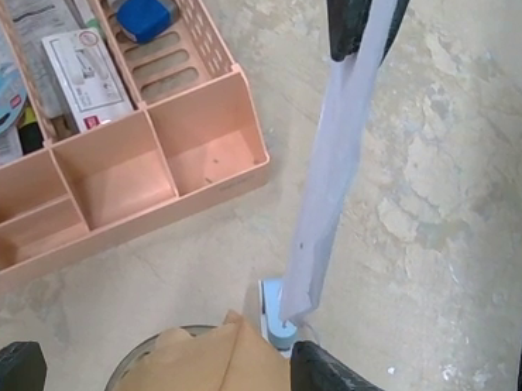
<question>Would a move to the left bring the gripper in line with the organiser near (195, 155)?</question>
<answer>no</answer>
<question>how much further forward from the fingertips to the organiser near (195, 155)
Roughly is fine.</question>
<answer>33 centimeters</answer>
